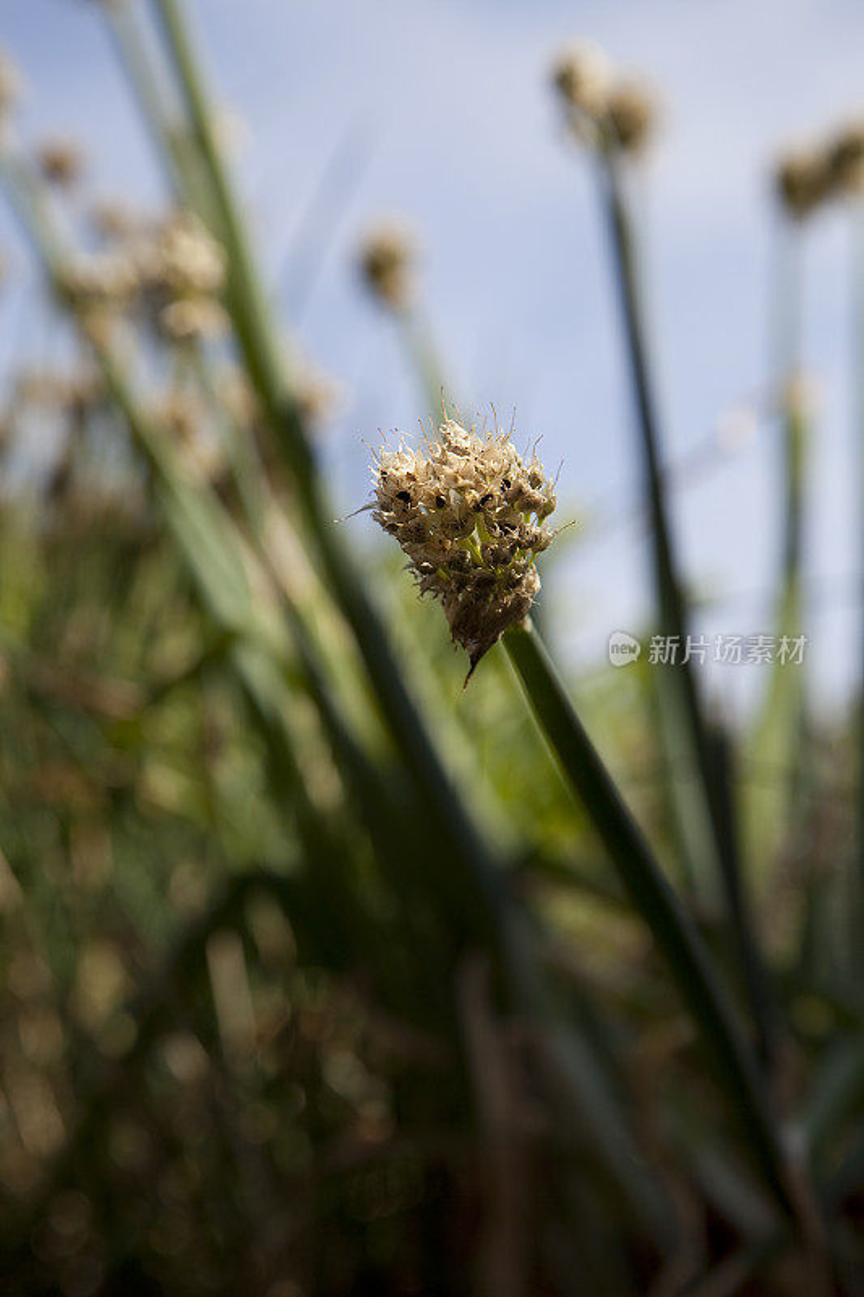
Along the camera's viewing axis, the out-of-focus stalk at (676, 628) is 24 inches out.
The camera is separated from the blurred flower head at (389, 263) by 33 inches.
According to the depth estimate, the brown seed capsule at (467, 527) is 16 inches from the camera.
